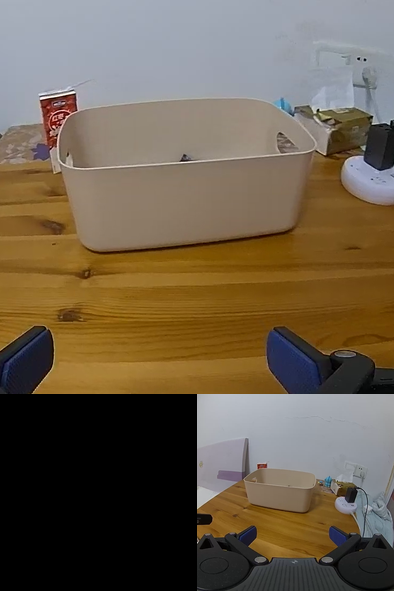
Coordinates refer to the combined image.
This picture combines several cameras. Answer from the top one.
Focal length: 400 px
[request] Determine the physical width of the bin @ [189, 186]. Give it in cm.
[reply] approximately 26.5 centimetres
[request] what's the real distance the table @ [173, 304] to the bin @ [189, 186]
Give it in cm.
[reply] approximately 11.9 centimetres
